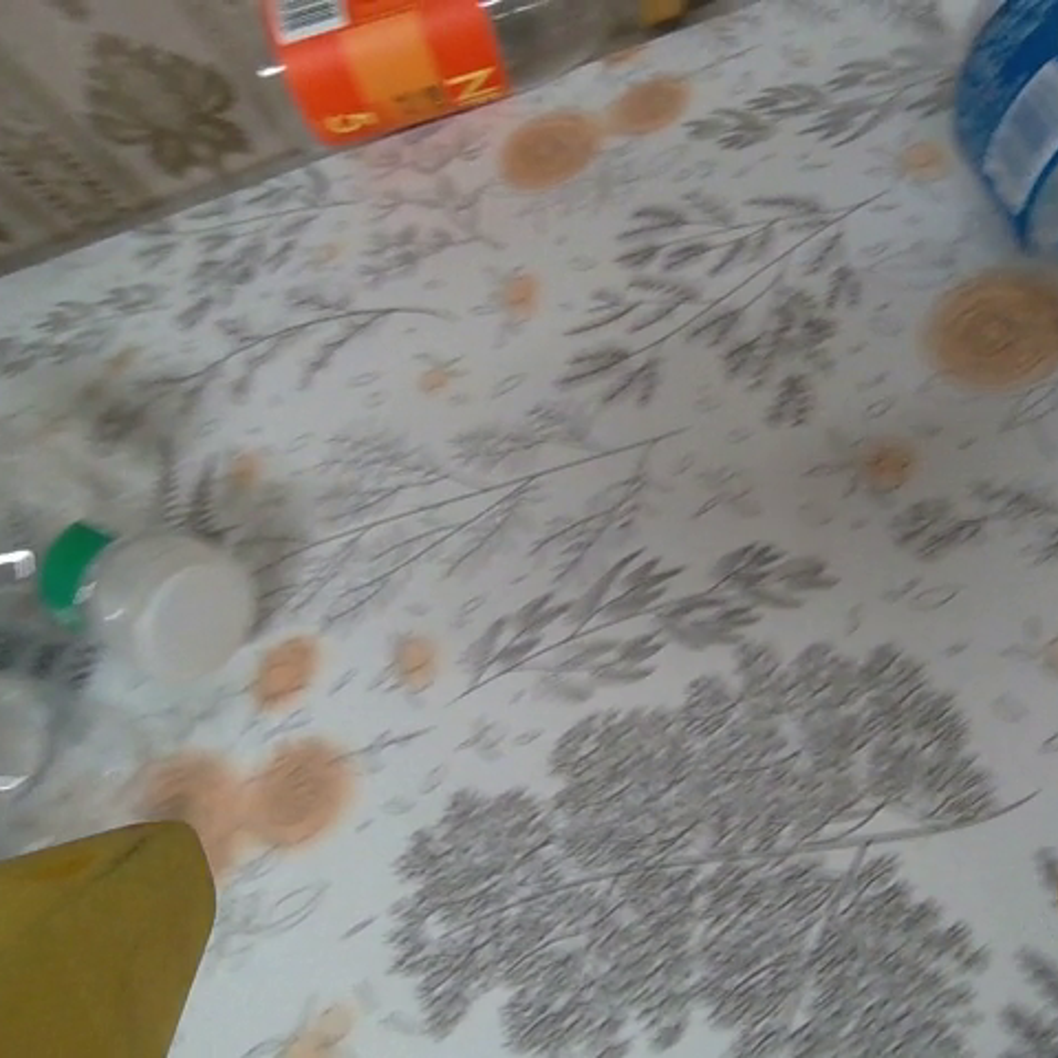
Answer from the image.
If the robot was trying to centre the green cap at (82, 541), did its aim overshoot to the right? yes
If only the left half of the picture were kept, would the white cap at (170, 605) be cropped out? no
